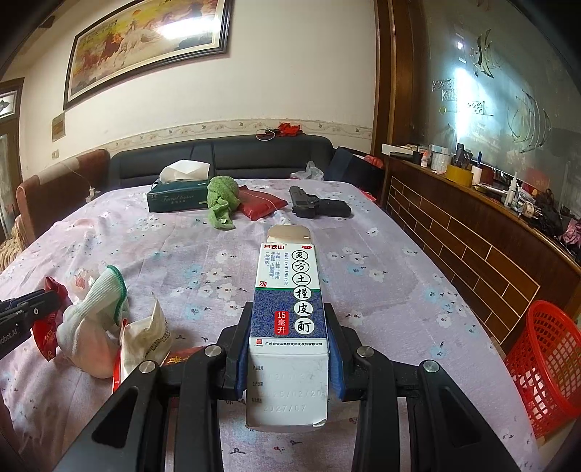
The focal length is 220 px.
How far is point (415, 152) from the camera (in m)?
0.844
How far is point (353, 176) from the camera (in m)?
1.215
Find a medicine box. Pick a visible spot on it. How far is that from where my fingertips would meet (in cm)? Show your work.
Where the fingertips would meet: at (288, 312), depth ≈ 12.9 cm
Medicine box: at (290, 309), depth ≈ 10.5 cm
Ahead = object depth − fingertip depth = 10.5 − 12.9 = -2.4 cm
Right of the fingertips ≈ 0.1 cm
Down from the fingertips ≈ -0.8 cm
Total distance = √(ahead² + right² + down²) = √((-2.4)² + 0.1² + (-0.8)²) = 2.5 cm
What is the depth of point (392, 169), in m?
1.083
